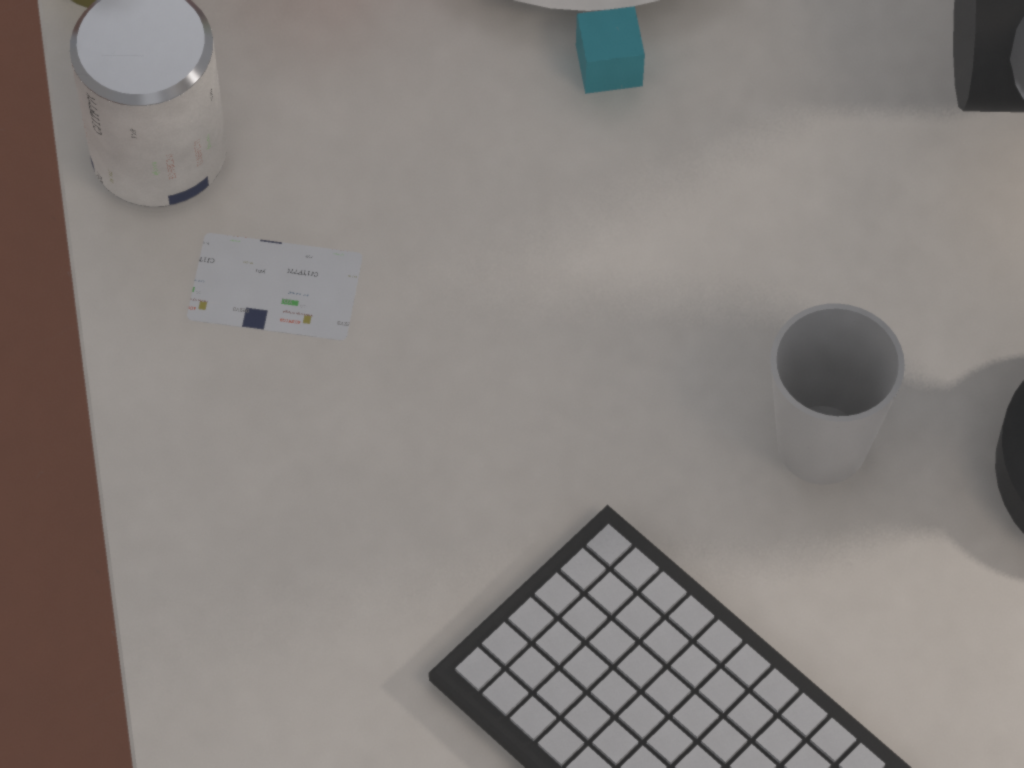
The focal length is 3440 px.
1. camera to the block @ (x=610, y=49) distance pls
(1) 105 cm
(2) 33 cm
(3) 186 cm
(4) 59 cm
3
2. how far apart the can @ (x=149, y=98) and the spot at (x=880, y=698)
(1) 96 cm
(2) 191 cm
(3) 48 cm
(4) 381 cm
3
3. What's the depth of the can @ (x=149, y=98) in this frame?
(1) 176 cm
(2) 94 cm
1
